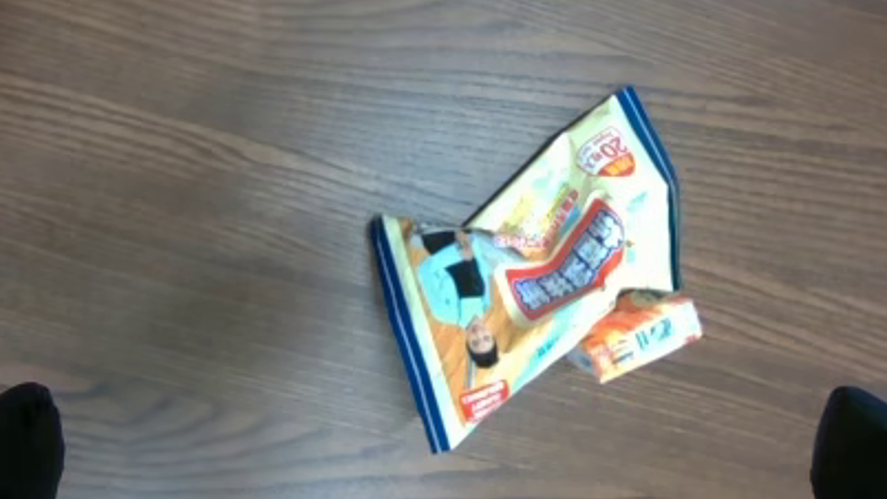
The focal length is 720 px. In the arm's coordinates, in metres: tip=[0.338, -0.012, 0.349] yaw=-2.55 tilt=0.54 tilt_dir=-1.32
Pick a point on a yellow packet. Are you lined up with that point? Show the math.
Yellow packet: at (504, 283)
Spot straight below the gripper: (312, 257)
Offset right in the picture ≈ 0.109 m
Offset up in the picture ≈ -0.013 m
Picture right, in the arm's axes = (cos(yaw), sin(yaw)) = (cos(-2.55), sin(-2.55)) = (-0.830, -0.558)
Picture up, in the arm's axes = (-sin(yaw), cos(yaw)) = (0.558, -0.830)
Move = offset right × picture right + offset up × picture up = 0.109 × (-0.830, -0.558) + (-0.013) × (0.558, -0.830) = (-0.098, -0.050) m
Target = tip + move = (0.338, -0.012) + (-0.098, -0.050) = (0.240, -0.062) m
Distance to move = √((-0.098)² + (-0.050)²) = 0.110 m
Lined up (within 0.02 m)? 0.110 ≥ 0.02, so no
